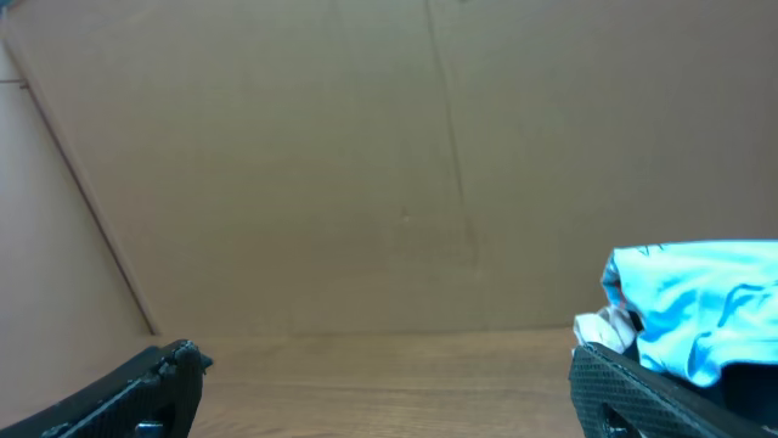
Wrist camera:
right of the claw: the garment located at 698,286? yep
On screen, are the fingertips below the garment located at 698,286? yep
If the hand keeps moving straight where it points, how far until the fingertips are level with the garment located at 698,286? 22.0 cm
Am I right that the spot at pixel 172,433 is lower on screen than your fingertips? yep
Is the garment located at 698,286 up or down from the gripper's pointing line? down
